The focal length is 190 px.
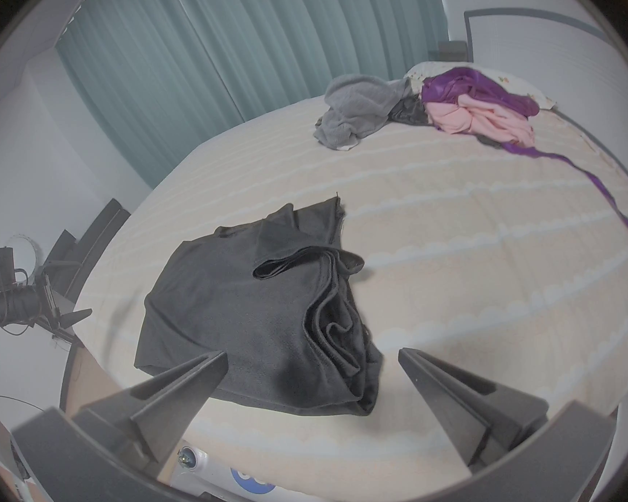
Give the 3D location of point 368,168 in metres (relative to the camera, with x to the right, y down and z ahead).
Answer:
(0.086, -0.131, 0.280)

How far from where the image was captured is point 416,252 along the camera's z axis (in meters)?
0.168

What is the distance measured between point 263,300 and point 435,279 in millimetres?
153

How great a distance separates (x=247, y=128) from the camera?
2.901 ft

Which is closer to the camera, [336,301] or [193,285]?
[336,301]

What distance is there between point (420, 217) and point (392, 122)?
1.116ft

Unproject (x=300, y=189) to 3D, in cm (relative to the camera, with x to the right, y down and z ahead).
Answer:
(-2.2, -9.9, 29.5)

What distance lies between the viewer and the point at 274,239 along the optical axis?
20.4cm

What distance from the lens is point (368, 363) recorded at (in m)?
0.118

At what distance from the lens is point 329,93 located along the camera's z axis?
35.8 centimetres

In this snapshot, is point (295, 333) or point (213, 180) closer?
point (295, 333)

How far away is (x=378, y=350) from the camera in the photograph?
12.7 cm

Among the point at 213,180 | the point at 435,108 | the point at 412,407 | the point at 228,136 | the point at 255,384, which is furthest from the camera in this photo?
the point at 228,136

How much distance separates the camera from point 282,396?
109mm

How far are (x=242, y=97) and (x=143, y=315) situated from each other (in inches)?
65.35

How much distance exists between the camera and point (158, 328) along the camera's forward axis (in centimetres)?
17.9

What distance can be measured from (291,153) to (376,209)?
0.285 meters

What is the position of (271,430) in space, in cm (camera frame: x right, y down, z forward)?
(-3.2, 13.8, 10.7)

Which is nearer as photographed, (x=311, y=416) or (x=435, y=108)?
(x=311, y=416)

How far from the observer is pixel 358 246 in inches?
7.66

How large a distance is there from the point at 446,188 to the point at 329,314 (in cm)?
21.6

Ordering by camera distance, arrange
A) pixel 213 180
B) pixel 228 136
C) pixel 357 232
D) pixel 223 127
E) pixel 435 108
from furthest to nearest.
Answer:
pixel 223 127 → pixel 228 136 → pixel 213 180 → pixel 435 108 → pixel 357 232
